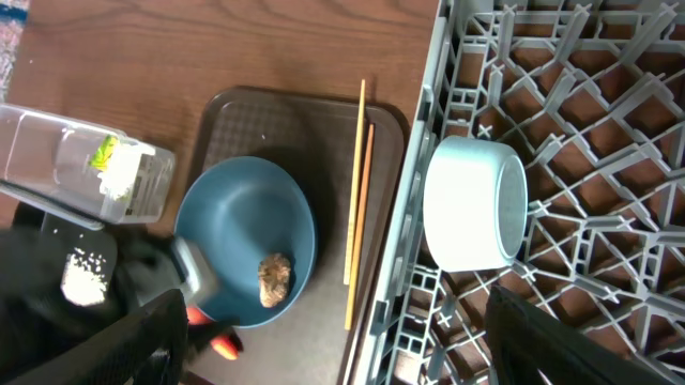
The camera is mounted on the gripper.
Operator: How far does the TCP still need to travel forward to reach the level of the chopstick seen at (369, 140)?
Robot: That'd be 32.7 cm.
Operator: Where does the chopstick seen at (369, 140) sit laterally compared with the fingertips?
Robot: Just about 3.4 cm right.
Operator: Which way is the blue plate seen at (246, 218) from the fingertips, left or right, and how far?
Robot: Estimate: 12.4 cm left.
Operator: camera to the blue plate seen at (246, 218) distance pls
Robot: It's about 45.7 cm away.
